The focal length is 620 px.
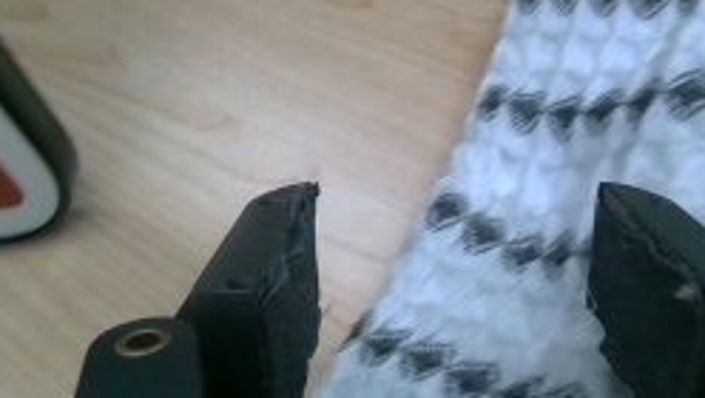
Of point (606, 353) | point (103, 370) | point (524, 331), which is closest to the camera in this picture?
point (103, 370)

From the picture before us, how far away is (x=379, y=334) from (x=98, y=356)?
0.228ft

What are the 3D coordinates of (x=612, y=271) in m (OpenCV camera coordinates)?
(0.039, 0.011, 0.089)

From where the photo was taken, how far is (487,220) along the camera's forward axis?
140 millimetres

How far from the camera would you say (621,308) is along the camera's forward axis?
0.283ft

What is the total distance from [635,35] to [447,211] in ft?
0.199

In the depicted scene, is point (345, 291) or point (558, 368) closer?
point (558, 368)

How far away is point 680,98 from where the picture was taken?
0.384 ft

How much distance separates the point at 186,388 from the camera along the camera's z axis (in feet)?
0.203

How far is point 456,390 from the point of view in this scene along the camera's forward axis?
0.112 meters

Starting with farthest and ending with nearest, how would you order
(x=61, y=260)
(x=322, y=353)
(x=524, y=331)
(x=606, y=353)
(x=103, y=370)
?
(x=61, y=260) → (x=322, y=353) → (x=524, y=331) → (x=606, y=353) → (x=103, y=370)

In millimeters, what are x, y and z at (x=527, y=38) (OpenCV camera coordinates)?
(46, -42, 159)

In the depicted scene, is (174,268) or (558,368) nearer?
(558,368)

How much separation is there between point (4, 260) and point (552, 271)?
152 mm

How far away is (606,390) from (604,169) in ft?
0.176

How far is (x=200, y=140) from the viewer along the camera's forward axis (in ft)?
0.616

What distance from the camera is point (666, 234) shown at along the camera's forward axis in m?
0.078

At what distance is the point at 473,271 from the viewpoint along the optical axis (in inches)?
5.20

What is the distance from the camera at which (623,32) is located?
14.2cm

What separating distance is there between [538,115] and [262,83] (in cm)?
8.7

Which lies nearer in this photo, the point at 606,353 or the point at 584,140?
the point at 606,353

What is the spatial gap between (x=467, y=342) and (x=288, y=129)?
91 millimetres

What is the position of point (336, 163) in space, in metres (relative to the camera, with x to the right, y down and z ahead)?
(-0.004, -0.010, 0.177)
